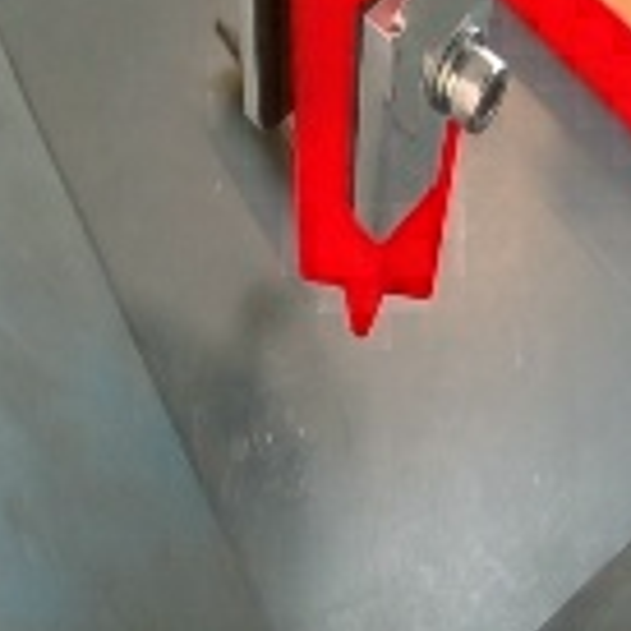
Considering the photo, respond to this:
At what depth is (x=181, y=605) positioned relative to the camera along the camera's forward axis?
0.303m

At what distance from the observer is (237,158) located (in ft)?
1.503

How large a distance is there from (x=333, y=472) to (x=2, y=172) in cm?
22.6

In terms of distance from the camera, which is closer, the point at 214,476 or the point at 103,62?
the point at 214,476

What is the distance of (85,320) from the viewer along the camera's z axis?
0.372 metres

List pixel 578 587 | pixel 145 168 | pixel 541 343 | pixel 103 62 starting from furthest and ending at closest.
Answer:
pixel 103 62 → pixel 145 168 → pixel 541 343 → pixel 578 587

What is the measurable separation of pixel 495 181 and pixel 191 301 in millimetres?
194

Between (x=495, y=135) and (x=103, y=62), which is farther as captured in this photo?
(x=103, y=62)

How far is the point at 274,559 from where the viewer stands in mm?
349

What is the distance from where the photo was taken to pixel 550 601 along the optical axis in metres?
0.339

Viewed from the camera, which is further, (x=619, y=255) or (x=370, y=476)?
(x=619, y=255)

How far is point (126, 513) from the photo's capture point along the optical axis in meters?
0.313

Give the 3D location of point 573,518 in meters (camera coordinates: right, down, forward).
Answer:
(0.126, 0.074, 0.355)

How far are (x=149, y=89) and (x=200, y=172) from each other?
7.1cm

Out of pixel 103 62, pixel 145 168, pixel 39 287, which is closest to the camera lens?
pixel 39 287

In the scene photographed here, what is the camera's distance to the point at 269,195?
1.459 feet

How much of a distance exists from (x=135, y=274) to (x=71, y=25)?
18.6cm

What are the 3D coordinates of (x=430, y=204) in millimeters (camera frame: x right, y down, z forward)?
(26, -19, 162)

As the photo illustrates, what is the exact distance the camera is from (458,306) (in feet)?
1.340

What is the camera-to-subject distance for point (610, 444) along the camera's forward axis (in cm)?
37.1

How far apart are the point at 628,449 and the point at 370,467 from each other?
5.19 inches

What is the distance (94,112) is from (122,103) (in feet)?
0.062

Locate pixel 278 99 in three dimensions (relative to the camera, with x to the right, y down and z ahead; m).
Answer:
(-0.008, -0.034, 0.151)
